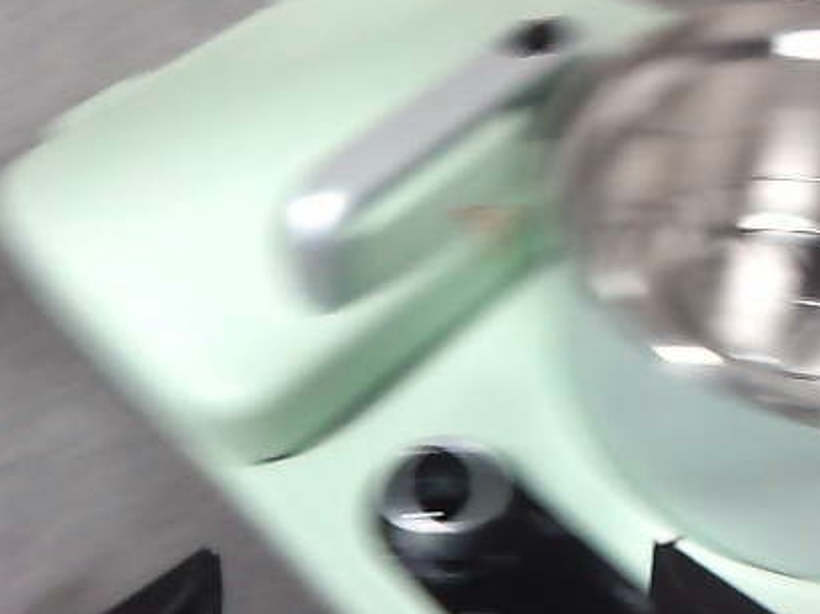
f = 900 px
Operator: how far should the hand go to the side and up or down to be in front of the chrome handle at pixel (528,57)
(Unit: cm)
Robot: right: 3.1 cm; up: 5.7 cm
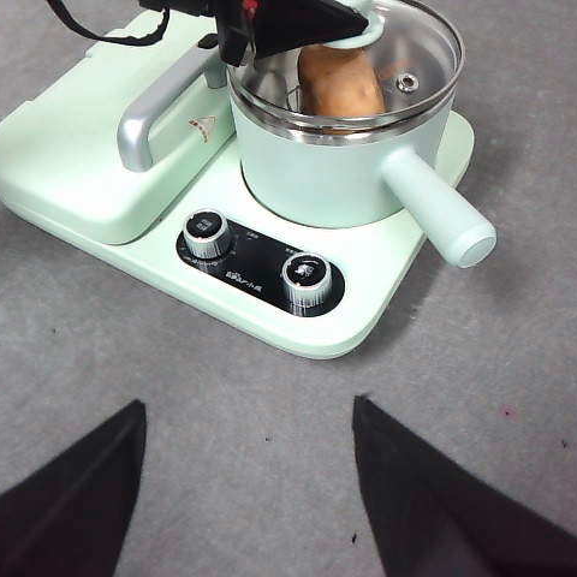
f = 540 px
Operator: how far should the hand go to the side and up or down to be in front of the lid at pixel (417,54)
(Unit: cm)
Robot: right: 11.8 cm; up: 8.6 cm
